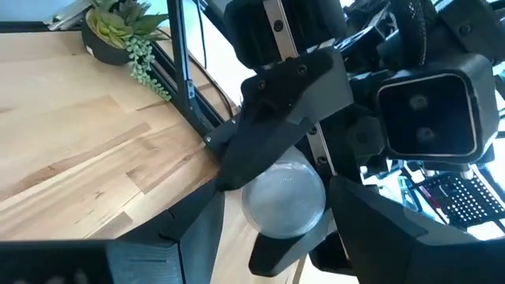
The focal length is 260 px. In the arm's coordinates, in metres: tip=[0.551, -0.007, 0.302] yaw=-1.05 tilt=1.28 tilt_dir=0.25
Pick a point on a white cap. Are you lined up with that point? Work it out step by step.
White cap: at (285, 196)
Going straight down, the gripper lands at: (282, 185)
Gap right in the image: about 0.002 m
Gap up in the image: about -0.004 m
Image right, in the arm's axes = (cos(yaw), sin(yaw)) = (cos(-1.05), sin(-1.05)) = (0.498, -0.867)
Image up, in the arm's axes = (-sin(yaw), cos(yaw)) = (0.867, 0.498)
Move = gap right * image right + gap up * image up = 0.002 * (0.498, -0.867) + (-0.004) * (0.867, 0.498) = (-0.002, -0.004) m
New position = tip + move = (0.551, -0.007) + (-0.002, -0.004) = (0.549, -0.011) m
Length of the move = sqrt((-0.002)^2 + (-0.004)^2) = 0.004 m
Lined up (within 0.02 m)? 0.004 < 0.02, so yes
